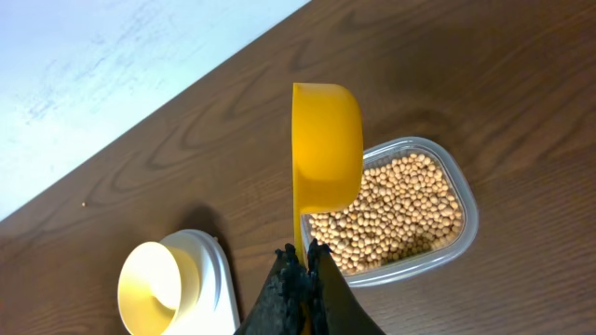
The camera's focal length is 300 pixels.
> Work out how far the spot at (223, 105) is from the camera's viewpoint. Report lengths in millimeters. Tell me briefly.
The spot at (223, 105) has a depth from the camera of 506 mm.
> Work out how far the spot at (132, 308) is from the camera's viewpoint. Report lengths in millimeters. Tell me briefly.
The spot at (132, 308) has a depth from the camera of 405 mm.
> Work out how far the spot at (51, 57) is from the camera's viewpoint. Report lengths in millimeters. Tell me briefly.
The spot at (51, 57) has a depth from the camera of 430 mm.
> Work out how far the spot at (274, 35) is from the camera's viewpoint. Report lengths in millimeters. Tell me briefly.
The spot at (274, 35) has a depth from the camera of 488 mm.
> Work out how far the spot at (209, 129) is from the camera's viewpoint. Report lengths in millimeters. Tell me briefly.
The spot at (209, 129) has a depth from the camera of 509 mm.
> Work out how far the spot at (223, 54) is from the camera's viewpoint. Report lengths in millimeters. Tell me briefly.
The spot at (223, 54) has a depth from the camera of 515 mm.
